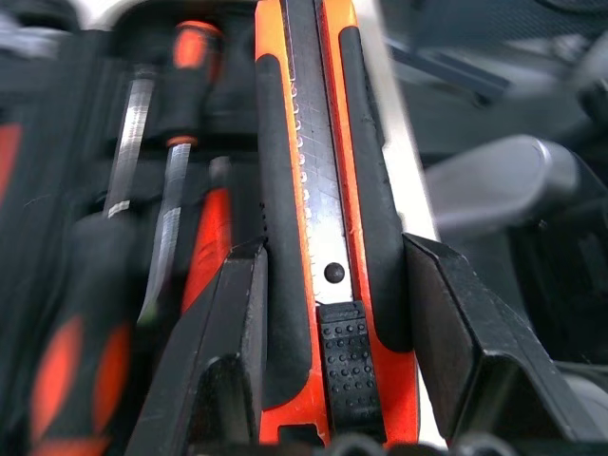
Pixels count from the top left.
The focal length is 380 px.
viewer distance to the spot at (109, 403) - 12.2 cm
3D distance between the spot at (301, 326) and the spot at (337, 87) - 7.1 cm
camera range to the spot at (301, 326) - 9.0 cm
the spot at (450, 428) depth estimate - 6.8 cm
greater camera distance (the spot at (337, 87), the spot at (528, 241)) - the spot at (528, 241)
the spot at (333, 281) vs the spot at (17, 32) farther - the spot at (17, 32)
